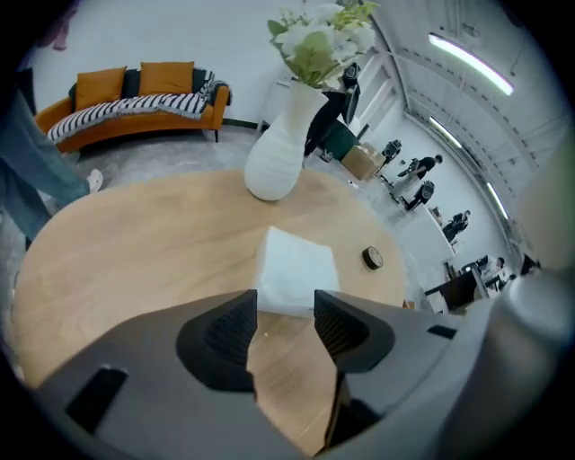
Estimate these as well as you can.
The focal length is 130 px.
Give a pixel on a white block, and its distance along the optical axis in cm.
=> (295,274), 14 cm
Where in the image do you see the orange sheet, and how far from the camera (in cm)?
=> Orange sheet not visible.
